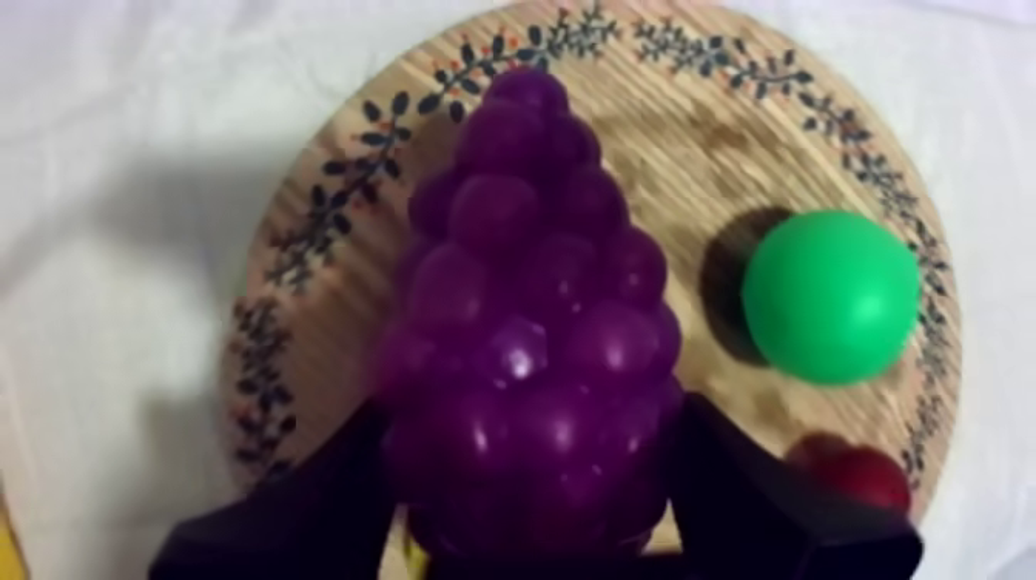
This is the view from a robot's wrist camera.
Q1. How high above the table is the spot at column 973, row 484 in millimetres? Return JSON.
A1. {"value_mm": 0}

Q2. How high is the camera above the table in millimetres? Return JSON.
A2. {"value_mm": 216}

